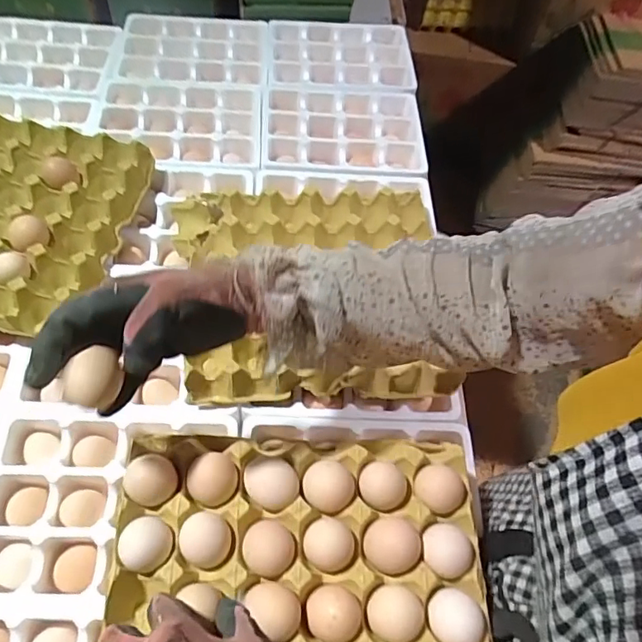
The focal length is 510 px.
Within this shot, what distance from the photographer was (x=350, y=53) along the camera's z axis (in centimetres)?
99.4

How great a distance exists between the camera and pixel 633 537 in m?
0.219

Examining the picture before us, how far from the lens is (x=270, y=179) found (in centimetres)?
75.3

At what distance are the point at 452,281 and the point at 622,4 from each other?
166.6 centimetres

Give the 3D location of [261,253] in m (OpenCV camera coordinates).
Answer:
(-0.041, -0.044, 0.351)

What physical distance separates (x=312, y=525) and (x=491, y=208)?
1.656 meters

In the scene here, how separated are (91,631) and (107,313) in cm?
29.7

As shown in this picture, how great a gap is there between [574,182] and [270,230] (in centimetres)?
146.8

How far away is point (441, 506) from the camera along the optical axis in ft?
1.376

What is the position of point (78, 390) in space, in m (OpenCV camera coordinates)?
(-0.163, 0.047, 0.332)

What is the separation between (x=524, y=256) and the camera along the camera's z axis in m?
0.349

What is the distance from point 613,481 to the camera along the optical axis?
0.222 m

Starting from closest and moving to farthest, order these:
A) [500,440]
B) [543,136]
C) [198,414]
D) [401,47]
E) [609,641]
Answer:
[609,641], [198,414], [401,47], [500,440], [543,136]

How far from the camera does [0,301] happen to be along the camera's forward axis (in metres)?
0.565

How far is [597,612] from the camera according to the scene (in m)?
0.232

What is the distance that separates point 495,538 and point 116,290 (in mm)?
363

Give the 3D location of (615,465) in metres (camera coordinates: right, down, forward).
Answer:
(0.126, 0.063, 0.224)

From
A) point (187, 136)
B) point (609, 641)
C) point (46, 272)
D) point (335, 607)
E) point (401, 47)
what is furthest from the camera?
point (401, 47)

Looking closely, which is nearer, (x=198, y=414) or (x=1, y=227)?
(x=198, y=414)

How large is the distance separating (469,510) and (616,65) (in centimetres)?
153.1

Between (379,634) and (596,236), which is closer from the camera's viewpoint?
(596,236)

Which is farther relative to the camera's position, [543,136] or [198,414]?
[543,136]

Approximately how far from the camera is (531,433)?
1446 millimetres
